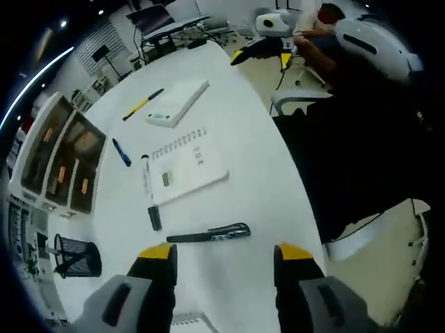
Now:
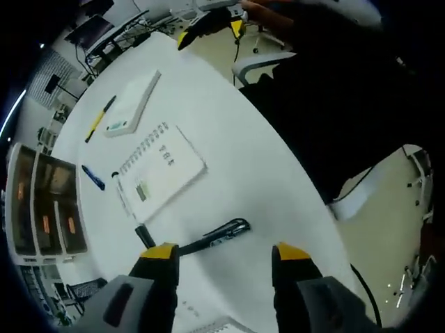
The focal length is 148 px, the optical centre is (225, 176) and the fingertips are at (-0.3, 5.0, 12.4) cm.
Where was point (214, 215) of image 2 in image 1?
[223, 215]
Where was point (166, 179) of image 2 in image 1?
[192, 174]
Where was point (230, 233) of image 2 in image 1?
[231, 233]
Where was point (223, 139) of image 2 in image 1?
[248, 157]
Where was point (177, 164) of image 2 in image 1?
[205, 166]
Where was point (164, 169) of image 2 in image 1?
[192, 166]
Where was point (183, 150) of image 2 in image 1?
[213, 156]
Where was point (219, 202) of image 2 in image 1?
[230, 206]
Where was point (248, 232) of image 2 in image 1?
[248, 237]
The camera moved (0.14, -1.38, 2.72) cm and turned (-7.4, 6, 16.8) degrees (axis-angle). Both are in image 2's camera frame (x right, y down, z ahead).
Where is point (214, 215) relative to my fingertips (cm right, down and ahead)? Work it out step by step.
Same point in image 1: (223, 215)
Lens distortion: small
With the camera's turn undone = (223, 215) rotated by (7.4, -6, -16.8) degrees = (216, 197)
Parallax in y = 197 - 215 = -18 px
Pixels from centre = 197 - 176 = 21 px
Depth = (focal length * move down - pixels from centre * move ahead) / parallax = (148 * (-1.38) - 21 * 2.72) / (-18) = (-204.24 - 57.12) / (-18) = -261.36 / (-18) = 14.5 cm
Right of the camera = (x - centre x) * depth / focal length = (214 - 225) * 14.5 / 148 = -1.1 cm
Down from the camera = (y - centre y) * depth / focal length = (215 - 176) * 14.5 / 148 = 3.8 cm
From the fingertips = (right, down, depth) - fingertips = (-1.1, 3.8, 14.5) - (-0.3, 5.0, 12.4) = (-0.8, -1.2, 2.1) cm
Would closing now pinch that exact spot? no
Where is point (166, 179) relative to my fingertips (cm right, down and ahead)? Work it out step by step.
Same point in image 1: (192, 174)
Lens distortion: small
With the camera's turn undone = (192, 174) rotated by (7.4, -6, -16.8) degrees = (173, 167)
Parallax in y = 167 - 179 = -12 px
Pixels from centre = 167 - 176 = -9 px
Depth = (focal length * move down - pixels from centre * move ahead) / parallax = (148 * (-1.38) - (-9) * 2.72) / (-12) = (-204.24 - (-24.48)) / (-12) = -179.76 / (-12) = 15.0 cm
Right of the camera ~ -6.4 cm
Down from the camera ~ 0.2 cm
From the fingertips = (right, down, depth) - fingertips = (-6.4, 0.2, 15.0) - (-0.3, 5.0, 12.4) = (-6.1, -4.8, 2.6) cm
Would closing now pinch that exact spot? no
